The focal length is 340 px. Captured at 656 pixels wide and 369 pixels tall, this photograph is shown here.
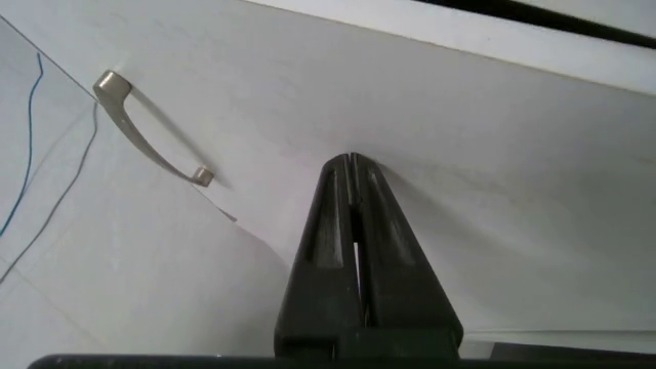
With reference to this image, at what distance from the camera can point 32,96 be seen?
53.24 inches

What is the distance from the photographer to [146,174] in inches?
45.25

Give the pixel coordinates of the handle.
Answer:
(135, 134)

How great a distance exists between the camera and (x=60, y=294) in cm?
101.8

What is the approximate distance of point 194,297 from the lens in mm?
966

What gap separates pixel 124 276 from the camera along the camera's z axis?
101.6 cm

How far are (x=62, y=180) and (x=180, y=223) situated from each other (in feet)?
1.646

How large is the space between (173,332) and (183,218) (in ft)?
1.088

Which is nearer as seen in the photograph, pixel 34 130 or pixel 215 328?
pixel 215 328

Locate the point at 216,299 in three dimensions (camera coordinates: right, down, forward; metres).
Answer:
(-0.315, 0.331, 0.957)

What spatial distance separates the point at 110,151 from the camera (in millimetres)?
1207

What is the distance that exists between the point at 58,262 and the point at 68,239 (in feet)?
0.248

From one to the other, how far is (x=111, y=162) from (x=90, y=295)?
1.483 ft

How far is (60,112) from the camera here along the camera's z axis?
130.8cm

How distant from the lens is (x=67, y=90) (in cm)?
134.7

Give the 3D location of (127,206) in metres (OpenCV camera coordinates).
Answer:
(-0.658, 0.077, 1.107)
